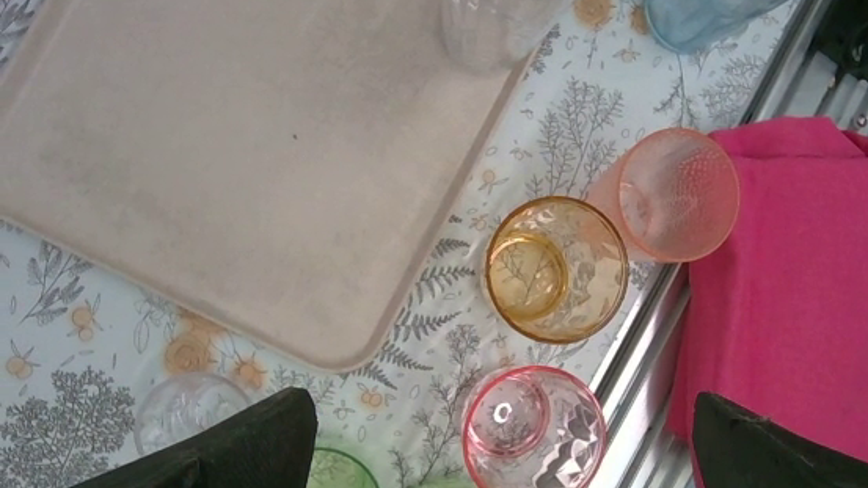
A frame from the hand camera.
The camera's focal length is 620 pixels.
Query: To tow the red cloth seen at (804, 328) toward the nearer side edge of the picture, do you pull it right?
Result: yes
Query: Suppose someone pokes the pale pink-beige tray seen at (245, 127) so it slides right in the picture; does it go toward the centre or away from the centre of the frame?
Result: toward the centre
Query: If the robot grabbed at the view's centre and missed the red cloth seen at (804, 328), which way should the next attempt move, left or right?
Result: right
